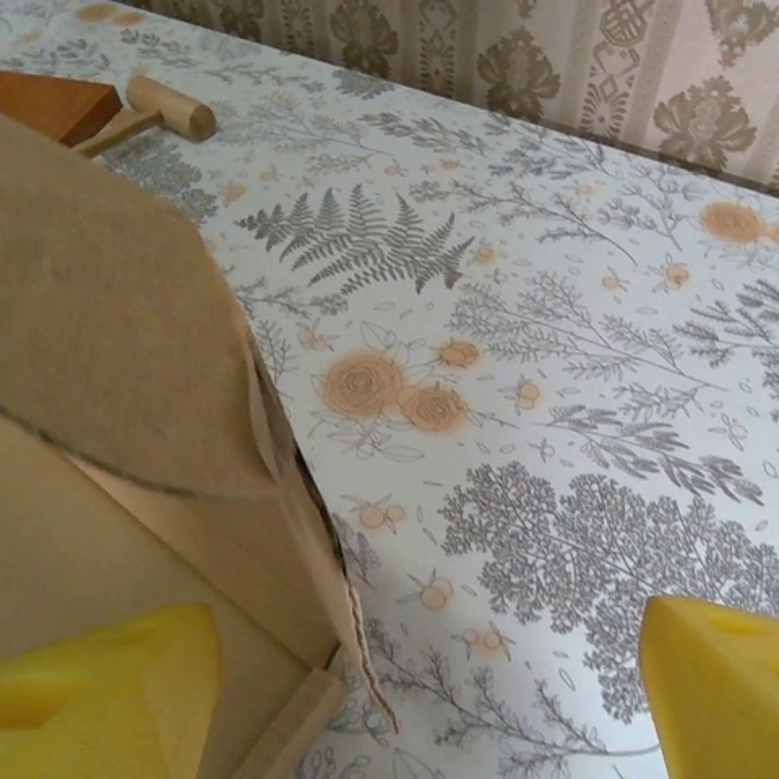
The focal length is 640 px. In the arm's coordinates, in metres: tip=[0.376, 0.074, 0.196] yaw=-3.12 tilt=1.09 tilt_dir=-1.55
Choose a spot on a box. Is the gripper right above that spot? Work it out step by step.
Box: at (47, 486)
Where the gripper would land: (431, 774)
Gap right in the image ≈ -0.186 m
Gap up in the image ≈ 0.126 m
Image right, in the arm's axes = (cos(yaw), sin(yaw)) = (cos(-3.12), sin(-3.12)) = (-1.000, -0.022)
Image up, in the arm's axes = (-sin(yaw), cos(yaw)) = (0.022, -1.000)
Move = gap right × image right + gap up × image up = -0.186 × (-1.000, -0.022) + 0.126 × (0.022, -1.000) = (0.189, -0.122) m
Target = tip + move = (0.376, 0.074) + (0.189, -0.122) = (0.565, -0.048) m
Distance to move = √(0.189² + (-0.122)²) = 0.225 m
Lined up (within 0.02 m)? 0.225 ≥ 0.02, so no
